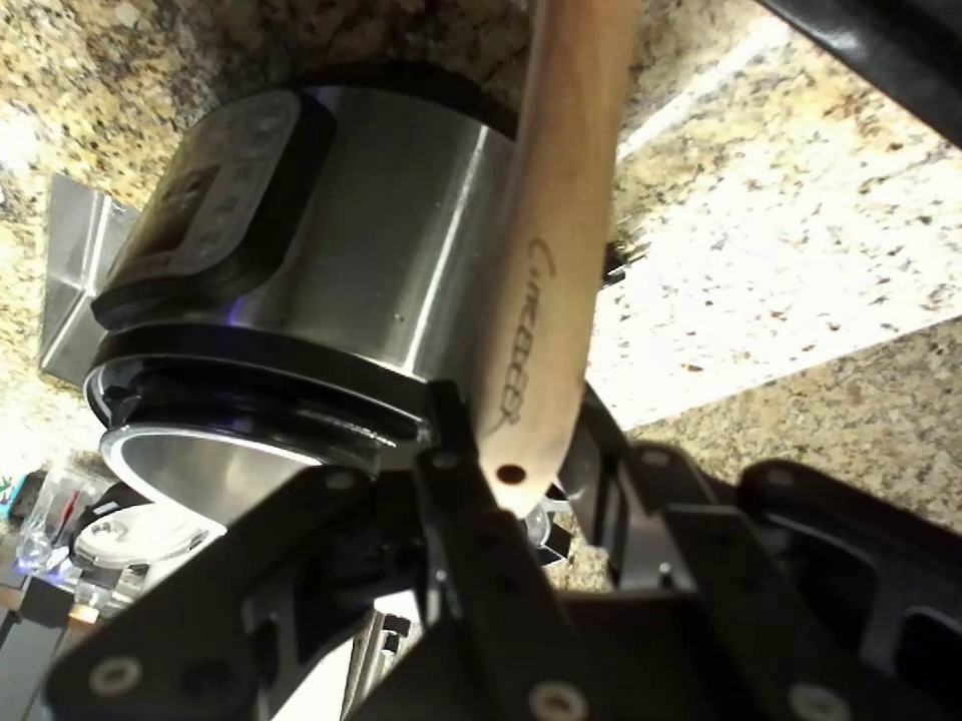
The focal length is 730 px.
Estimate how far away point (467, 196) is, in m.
0.320
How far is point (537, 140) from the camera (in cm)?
14.9
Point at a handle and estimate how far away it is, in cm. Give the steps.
Location: (525, 399)
Endpoints: (505, 246), (602, 262)
Size in the image = sqrt((602 - 505)**2 + (262 - 246)**2) = 98 px
True size ~ 2.0 cm
Depth = focal length * true size / size in the image = 730 * 2.0 / 98 = 14.9 cm
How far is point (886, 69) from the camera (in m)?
0.242
